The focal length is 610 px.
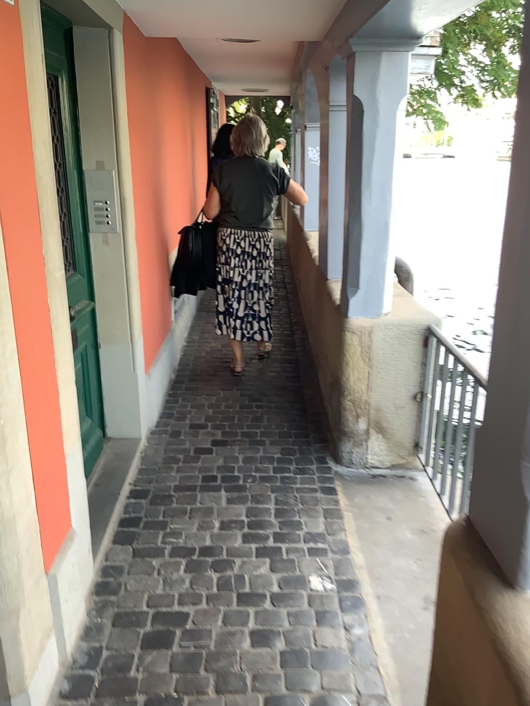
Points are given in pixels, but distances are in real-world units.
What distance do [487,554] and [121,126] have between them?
2.43m

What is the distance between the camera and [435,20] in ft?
6.63

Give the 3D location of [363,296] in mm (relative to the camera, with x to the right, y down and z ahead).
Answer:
(441, -255, 2744)

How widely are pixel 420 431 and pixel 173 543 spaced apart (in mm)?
1210

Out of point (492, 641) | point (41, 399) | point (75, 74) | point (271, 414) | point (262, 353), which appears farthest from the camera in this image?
point (262, 353)

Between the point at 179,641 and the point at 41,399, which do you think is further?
the point at 179,641

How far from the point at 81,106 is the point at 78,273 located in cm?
72

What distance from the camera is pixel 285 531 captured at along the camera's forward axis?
2.50 m

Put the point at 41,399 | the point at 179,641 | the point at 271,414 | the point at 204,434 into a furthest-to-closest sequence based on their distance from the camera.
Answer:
the point at 271,414 > the point at 204,434 > the point at 179,641 > the point at 41,399

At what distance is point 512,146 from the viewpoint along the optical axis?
0.98 m

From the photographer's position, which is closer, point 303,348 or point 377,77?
point 377,77

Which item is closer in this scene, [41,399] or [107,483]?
[41,399]

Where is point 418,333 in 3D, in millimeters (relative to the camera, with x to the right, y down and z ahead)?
(699, -89, 2795)

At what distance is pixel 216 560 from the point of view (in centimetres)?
231

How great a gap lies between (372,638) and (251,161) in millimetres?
2813

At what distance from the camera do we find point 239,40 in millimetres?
3304

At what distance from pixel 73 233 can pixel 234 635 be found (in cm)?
170

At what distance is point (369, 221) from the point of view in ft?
8.61

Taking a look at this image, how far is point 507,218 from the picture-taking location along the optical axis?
100cm

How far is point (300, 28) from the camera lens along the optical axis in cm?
301

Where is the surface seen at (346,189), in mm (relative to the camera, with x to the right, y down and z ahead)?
(354, -712, 2664)

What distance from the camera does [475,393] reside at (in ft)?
7.10

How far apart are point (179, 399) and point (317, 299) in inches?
45.8
